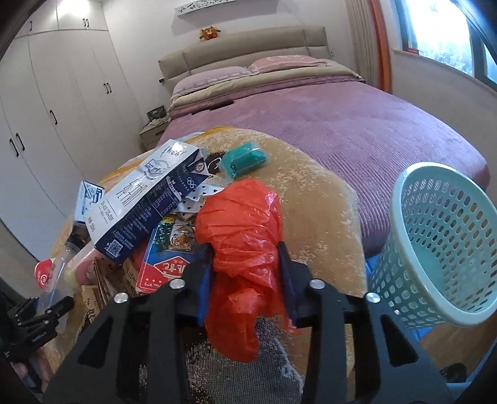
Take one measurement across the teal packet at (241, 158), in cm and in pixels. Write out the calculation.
True size ≈ 3.7 cm
Opposite edges: (235, 147), (248, 172)
Apparent size = √((248 - 235)² + (172 - 147)²) = 28 px
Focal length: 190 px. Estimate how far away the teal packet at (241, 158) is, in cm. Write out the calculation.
Depth = focal length · true size / apparent size = 190 · 3.7 / 28 = 25.1 cm
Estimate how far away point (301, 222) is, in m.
0.175
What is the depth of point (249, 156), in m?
0.235
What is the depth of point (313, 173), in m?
0.216
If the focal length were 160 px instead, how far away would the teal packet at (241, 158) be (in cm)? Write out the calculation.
Depth = focal length · true size / apparent size = 160 · 3.7 / 28 = 21.1 cm
